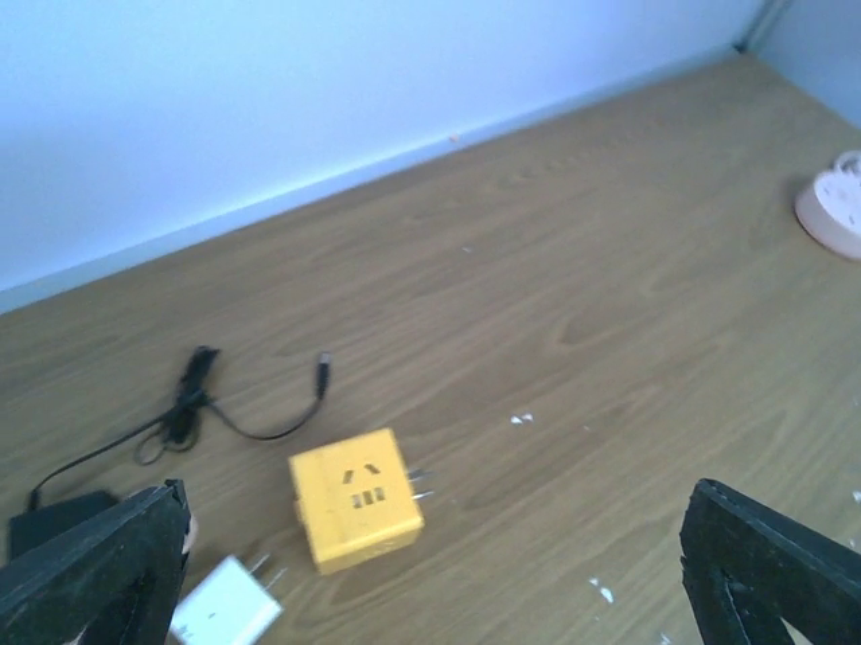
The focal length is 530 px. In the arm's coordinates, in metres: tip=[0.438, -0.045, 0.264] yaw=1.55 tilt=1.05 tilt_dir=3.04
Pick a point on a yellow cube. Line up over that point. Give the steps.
Yellow cube: pixel (357, 509)
Going straight down, the gripper lands at: (373, 631)
Error right in the picture ≈ -0.013 m
Error up in the picture ≈ 0.053 m
Picture right, in the arm's axes = (cos(yaw), sin(yaw)) = (cos(1.55), sin(1.55)) = (0.021, 1.000)
Picture up, in the arm's axes = (-sin(yaw), cos(yaw)) = (-1.000, 0.021)
Move = error right · picture right + error up · picture up = -0.013 · (0.021, 1.000) + 0.053 · (-1.000, 0.021) = (-0.053, -0.012) m
Goal = tip + move = (0.438, -0.045) + (-0.053, -0.012) = (0.385, -0.057) m
Length of the move = √((-0.053)² + (-0.012)²) = 0.054 m
Already lined up (within 0.02 m)? 0.054 ≥ 0.02, so no
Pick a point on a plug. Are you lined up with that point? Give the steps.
Plug: pixel (229, 610)
Going straight down, the gripper lands at: (373, 631)
Error right in the picture ≈ -0.077 m
Error up in the picture ≈ 0.007 m
Picture right, in the arm's axes = (cos(yaw), sin(yaw)) = (cos(1.55), sin(1.55)) = (0.021, 1.000)
Picture up, in the arm's axes = (-sin(yaw), cos(yaw)) = (-1.000, 0.021)
Move = error right · picture right + error up · picture up = -0.077 · (0.021, 1.000) + 0.007 · (-1.000, 0.021) = (-0.009, -0.077) m
Goal = tip + move = (0.438, -0.045) + (-0.009, -0.077) = (0.429, -0.122) m
Length of the move = √((-0.009)² + (-0.077)²) = 0.078 m
Lined up (within 0.02 m)? 0.078 ≥ 0.02, so no
